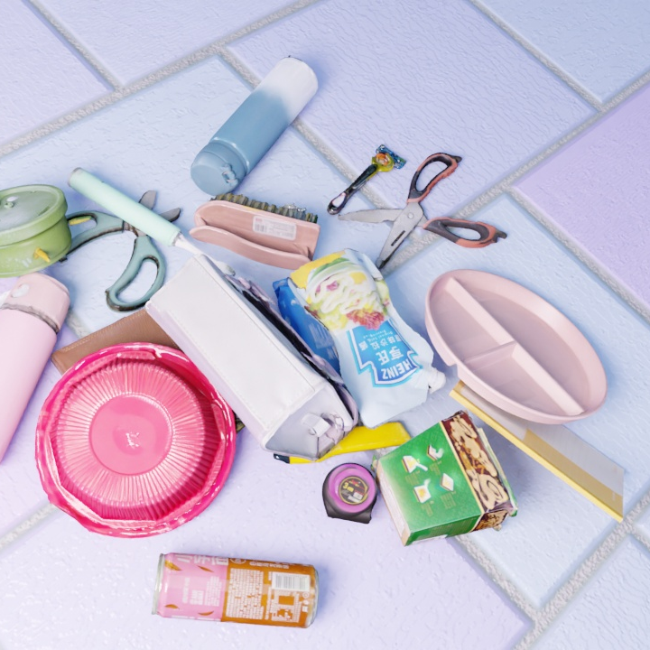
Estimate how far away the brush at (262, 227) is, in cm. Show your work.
Opposite edges: (194, 213), (317, 244)
True size parallel to the image plane ~ 14.6 cm
Apparent size = sqrt((317 - 194)**2 + (244 - 213)**2) = 127 px
Focal length ~ 830 px
Distance = focal length * true size / apparent size = 830 * 14.6 / 127 = 95.4 cm
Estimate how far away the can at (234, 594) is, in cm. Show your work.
Opposite edges: (156, 584), (317, 597)
True size parallel to the image plane ~ 14.8 cm
Apparent size = sqrt((317 - 156)**2 + (597 - 584)**2) = 162 px
Distance = focal length * true size / apparent size = 830 * 14.8 / 162 = 75.8 cm
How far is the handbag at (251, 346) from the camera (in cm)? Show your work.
Opposite edges: (169, 279), (333, 446)
True size parallel to the image plane ~ 23.2 cm
Apparent size = sqrt((333 - 169)**2 + (446 - 279)**2) = 234 px
Distance = focal length * true size / apparent size = 830 * 23.2 / 234 = 82.3 cm
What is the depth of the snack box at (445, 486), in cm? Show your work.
Opposite edges: (447, 417), (496, 529)
True size parallel to the image plane ~ 12.2 cm
Apparent size = sqrt((496 - 447)**2 + (529 - 417)**2) = 122 px
Distance = focal length * true size / apparent size = 830 * 12.2 / 122 = 83.0 cm
